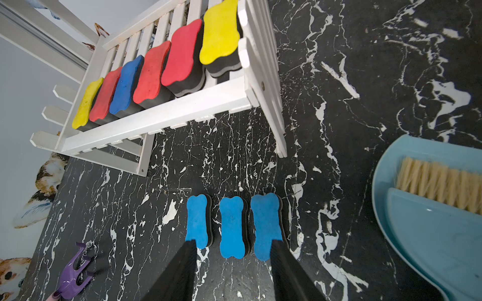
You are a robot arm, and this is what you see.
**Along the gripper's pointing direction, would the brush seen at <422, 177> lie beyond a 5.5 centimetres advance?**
yep

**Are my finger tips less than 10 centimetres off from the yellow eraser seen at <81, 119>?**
nope

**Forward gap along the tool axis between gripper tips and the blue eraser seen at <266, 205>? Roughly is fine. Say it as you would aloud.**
ten centimetres

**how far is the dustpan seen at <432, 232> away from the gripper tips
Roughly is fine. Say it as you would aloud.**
eighteen centimetres

